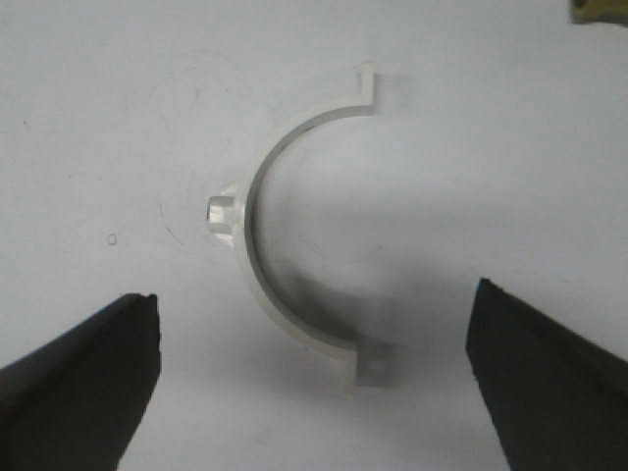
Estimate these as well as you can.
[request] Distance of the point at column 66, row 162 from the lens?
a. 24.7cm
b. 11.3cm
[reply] a
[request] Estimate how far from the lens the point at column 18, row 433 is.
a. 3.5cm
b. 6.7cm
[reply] b
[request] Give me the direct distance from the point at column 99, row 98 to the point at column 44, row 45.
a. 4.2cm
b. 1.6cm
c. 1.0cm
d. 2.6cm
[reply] a
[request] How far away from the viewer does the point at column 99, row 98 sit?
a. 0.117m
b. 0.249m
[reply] b
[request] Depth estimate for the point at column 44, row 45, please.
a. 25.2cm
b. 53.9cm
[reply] a
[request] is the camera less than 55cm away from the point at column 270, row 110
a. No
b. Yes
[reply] b
